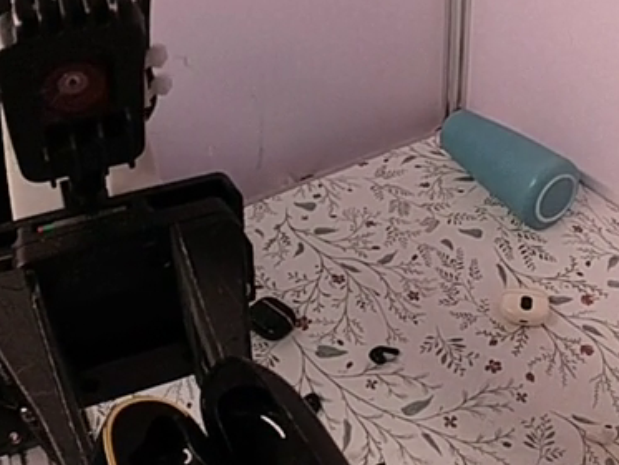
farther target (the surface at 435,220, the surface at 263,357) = the surface at 435,220
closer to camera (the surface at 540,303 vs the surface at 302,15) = the surface at 540,303
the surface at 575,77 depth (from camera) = 70 cm
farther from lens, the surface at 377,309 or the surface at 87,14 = the surface at 377,309
